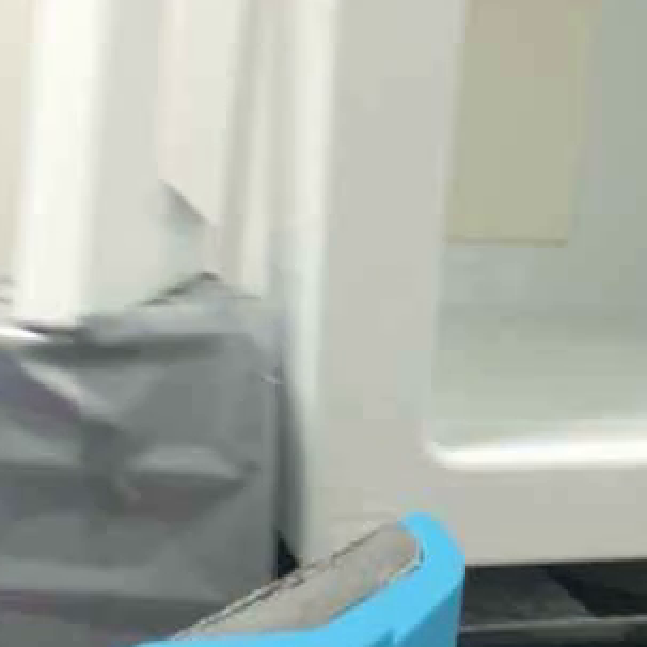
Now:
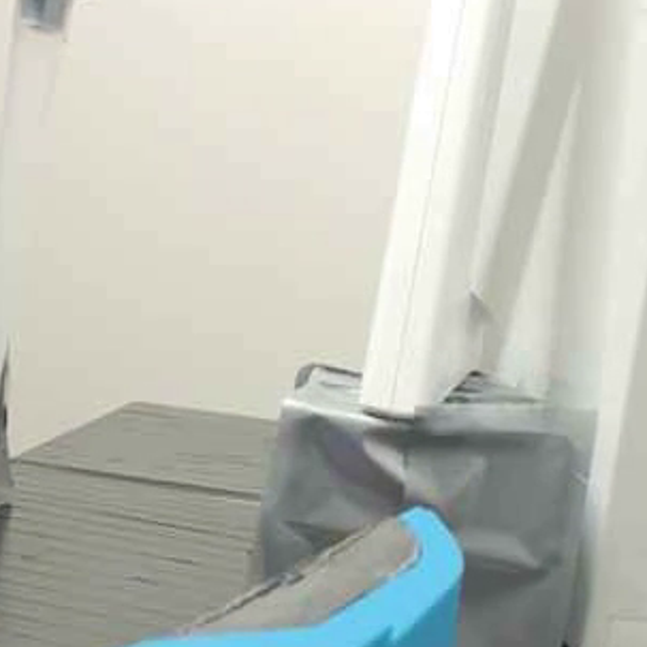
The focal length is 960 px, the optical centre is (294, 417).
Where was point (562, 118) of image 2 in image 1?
out of view
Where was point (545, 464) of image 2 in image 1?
[229, 366]
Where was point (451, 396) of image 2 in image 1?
[152, 300]
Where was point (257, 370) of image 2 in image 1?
hidden
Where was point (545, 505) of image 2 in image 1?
[235, 410]
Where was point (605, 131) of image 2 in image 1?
out of view
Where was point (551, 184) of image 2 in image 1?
[259, 62]
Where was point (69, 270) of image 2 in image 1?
out of view
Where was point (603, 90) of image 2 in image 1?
out of view
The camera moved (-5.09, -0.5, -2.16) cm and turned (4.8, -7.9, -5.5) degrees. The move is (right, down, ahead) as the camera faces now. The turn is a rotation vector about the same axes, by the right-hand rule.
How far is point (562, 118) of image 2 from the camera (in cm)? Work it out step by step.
In image 1: out of view, so can't triangulate
Depth by eye ≈ 34.2 cm
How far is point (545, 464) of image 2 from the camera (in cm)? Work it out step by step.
In image 1: (229, 366)
Lens distortion: small
With the camera's turn undone = (229, 366) rotated by (-4.8, 7.9, 5.5) degrees = (363, 447)
Disparity in x = 363 − 545 = -182 px
Pixels from centre = 363 − 294 = 69 px
Depth = (focal length × move right − pixels from centre × move ahead) / disparity = (960 × (-5.09) − 69 × (-2.16)) / (-182) = (-4886.4 − (-149.04)) / (-182) = -4737.36 / (-182) = 26.0 cm
